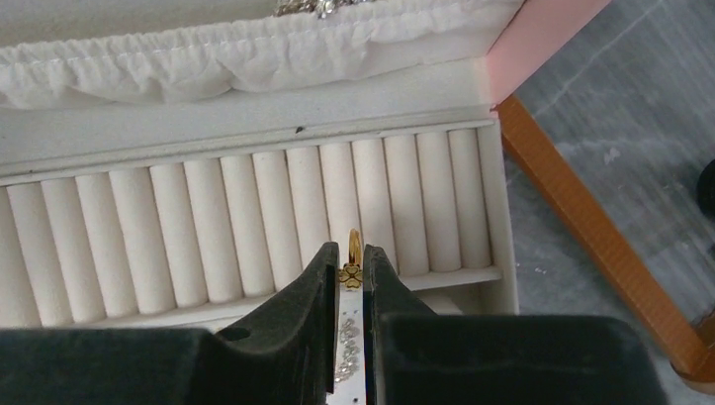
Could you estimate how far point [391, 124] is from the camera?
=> 16.3 cm.
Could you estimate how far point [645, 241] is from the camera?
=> 25.3 cm.
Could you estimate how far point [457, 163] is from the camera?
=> 17.8 cm.
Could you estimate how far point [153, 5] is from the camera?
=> 10.7 cm.
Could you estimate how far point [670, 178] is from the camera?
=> 25.2 cm.
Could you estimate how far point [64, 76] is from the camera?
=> 11.8 cm.
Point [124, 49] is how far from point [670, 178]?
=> 28.8 cm.
